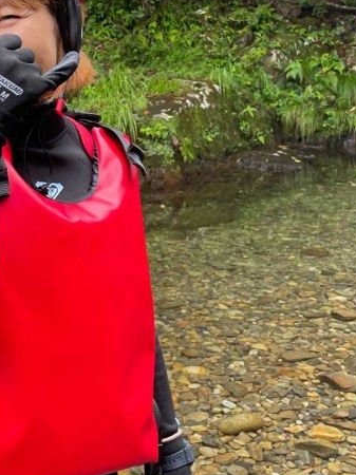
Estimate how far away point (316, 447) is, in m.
3.670
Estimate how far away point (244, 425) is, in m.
3.883
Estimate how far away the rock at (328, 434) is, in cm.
379.1
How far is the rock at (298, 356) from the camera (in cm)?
460.9
